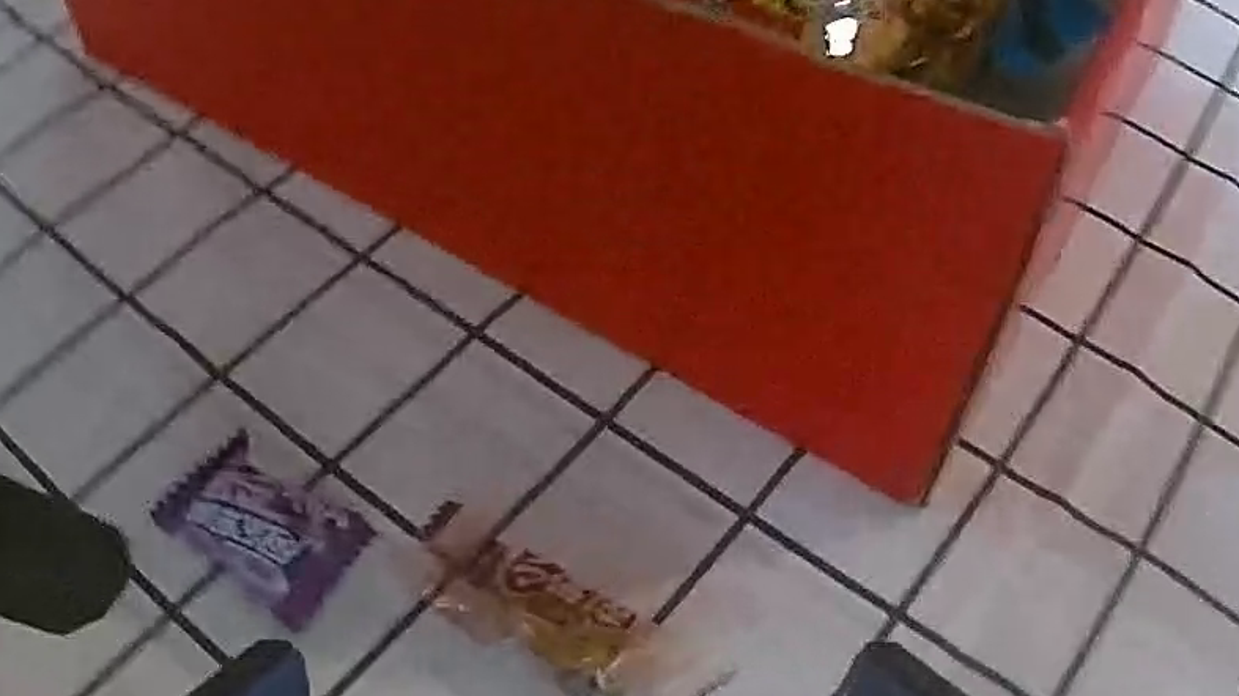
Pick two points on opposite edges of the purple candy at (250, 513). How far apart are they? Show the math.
True span ≈ 3.8 cm
Endpoints: (195, 468), (337, 583)
Span in pixels = √((337 - 195)² + (583 - 468)²) = 183 px
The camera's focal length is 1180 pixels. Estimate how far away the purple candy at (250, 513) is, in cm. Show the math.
Depth = focal length · true span / span in pixels = 1180 · 3.8 / 183 = 24.5 cm
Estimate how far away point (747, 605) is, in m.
0.23
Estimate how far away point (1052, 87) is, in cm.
29.4
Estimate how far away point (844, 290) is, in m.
0.21
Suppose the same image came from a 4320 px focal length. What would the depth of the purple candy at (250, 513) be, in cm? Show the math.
Depth = focal length · true span / span in pixels = 4320 · 3.8 / 183 = 89.7 cm
